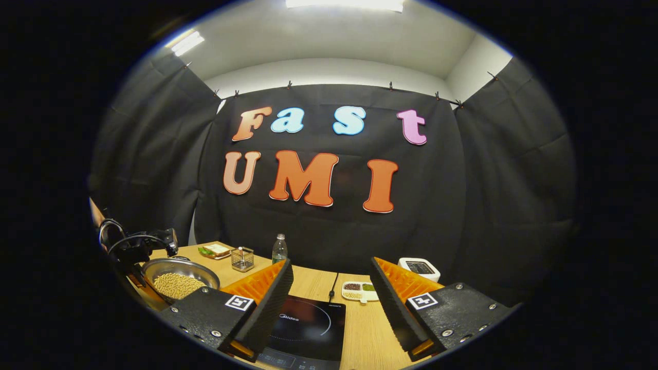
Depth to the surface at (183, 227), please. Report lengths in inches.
about 32.1 inches

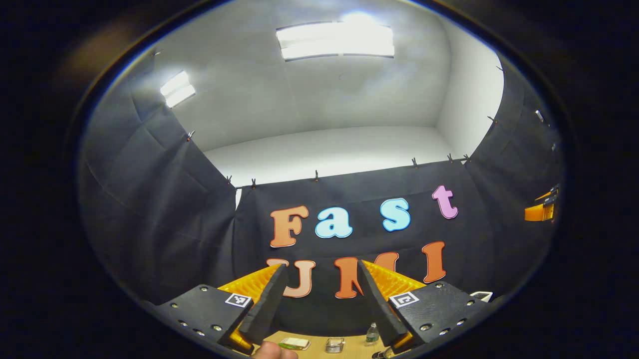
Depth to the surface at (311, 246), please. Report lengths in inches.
about 34.2 inches

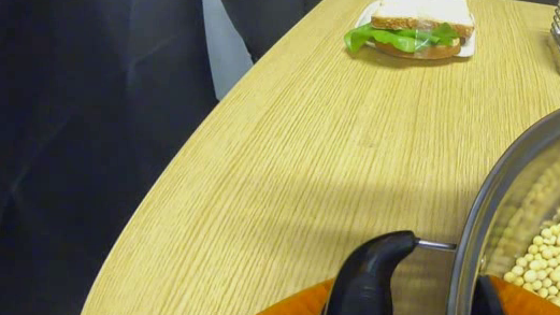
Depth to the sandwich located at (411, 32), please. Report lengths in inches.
about 10.8 inches

